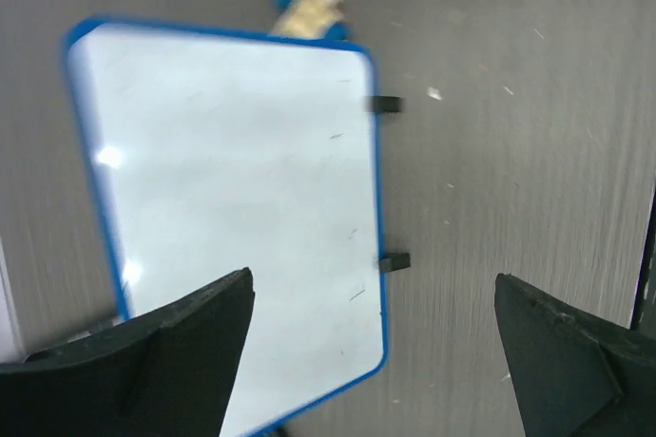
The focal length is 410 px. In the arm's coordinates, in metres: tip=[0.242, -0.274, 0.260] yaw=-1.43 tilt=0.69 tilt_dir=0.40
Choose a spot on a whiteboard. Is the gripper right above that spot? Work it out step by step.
Whiteboard: pixel (233, 191)
Where the gripper would land: (429, 197)
Error right in the image ≈ -0.125 m
Error up in the image ≈ 0.017 m
Image right, in the arm's axes = (cos(yaw), sin(yaw)) = (cos(-1.43), sin(-1.43)) = (0.140, -0.990)
Image up, in the arm's axes = (-sin(yaw), cos(yaw)) = (0.990, 0.140)
Move = error right × image right + error up × image up = -0.125 × (0.140, -0.990) + 0.017 × (0.990, 0.140) = (-0.001, 0.126) m
Target = tip + move = (0.242, -0.274) + (-0.001, 0.126) = (0.241, -0.148) m
Distance to move = √((-0.001)² + 0.126²) = 0.126 m
Lined up (within 0.02 m)? 0.126 ≥ 0.02, so no
